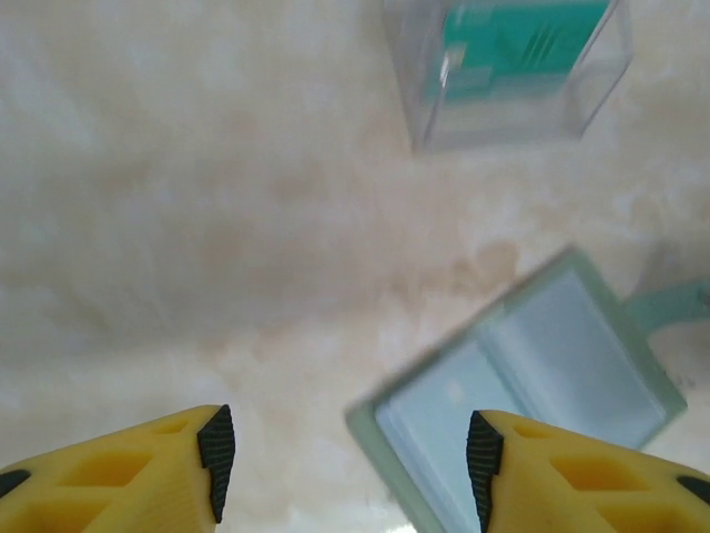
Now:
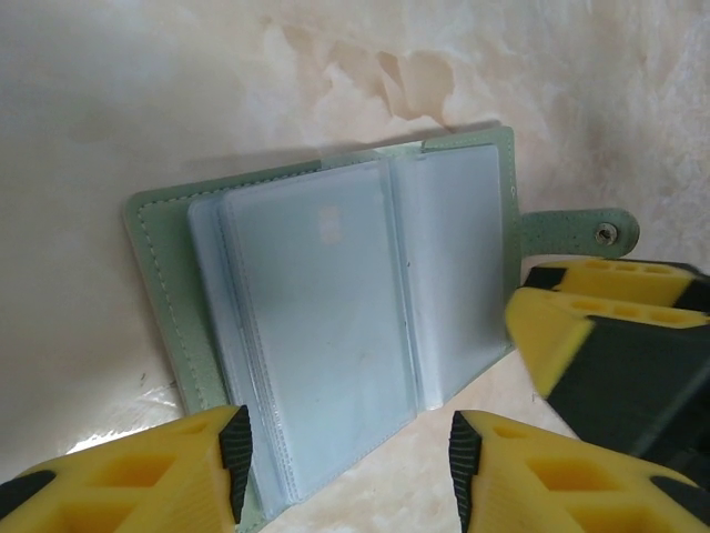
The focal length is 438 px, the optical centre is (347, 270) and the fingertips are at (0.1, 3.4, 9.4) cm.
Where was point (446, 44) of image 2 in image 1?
[502, 230]
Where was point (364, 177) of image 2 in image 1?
[468, 350]
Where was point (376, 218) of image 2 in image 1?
[481, 372]
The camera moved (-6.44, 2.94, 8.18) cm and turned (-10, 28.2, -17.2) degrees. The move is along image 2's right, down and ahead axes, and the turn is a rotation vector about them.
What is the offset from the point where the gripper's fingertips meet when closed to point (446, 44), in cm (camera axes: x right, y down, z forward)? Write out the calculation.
In image 1: (502, 230)
Lens distortion: small
Corrected for the turn = (502, 230) rotated by (10, -28.2, 17.2) degrees = (300, 170)
Disparity in x = 300 - 446 = -146 px
Pixels from centre = 300 - 347 = -47 px
Depth = (focal length * move right - pixels from centre * move ahead) / disparity = (438 * (-6.44) - (-47) * 8.18) / (-146) = (-2820.72 - (-384.46)) / (-146) = -2436.26 / (-146) = 16.7 cm
Right of the camera = (x - centre x) * depth / focal length = (446 - 347) * 16.7 / 438 = 3.8 cm
Down from the camera = (y - centre y) * depth / focal length = (44 - 270) * 16.7 / 438 = -8.6 cm
From the fingertips = (right, down, depth) - fingertips = (3.8, -8.6, 16.7) - (0.1, 3.4, 9.4) = (3.7, -12.0, 7.3) cm
If I closed now, would that point be between the fingertips? no
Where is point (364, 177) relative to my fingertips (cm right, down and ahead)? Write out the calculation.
In image 1: (468, 350)
Lens distortion: small
Corrected for the turn = (468, 350) rotated by (10, -28.2, 17.2) degrees = (233, 271)
Disparity in x = 233 - 364 = -131 px
Pixels from centre = 233 - 347 = -114 px
Depth = (focal length * move right - pixels from centre * move ahead) / disparity = (438 * (-6.44) - (-114) * 8.18) / (-131) = (-2820.72 - (-932.52)) / (-131) = -1888.2 / (-131) = 14.4 cm
Right of the camera = (x - centre x) * depth / focal length = (364 - 347) * 14.4 / 438 = 0.6 cm
Down from the camera = (y - centre y) * depth / focal length = (177 - 270) * 14.4 / 438 = -3.1 cm
From the fingertips = (right, down, depth) - fingertips = (0.6, -3.1, 14.4) - (0.1, 3.4, 9.4) = (0.5, -6.5, 5.0) cm
If I closed now, would that point be between the fingertips? no
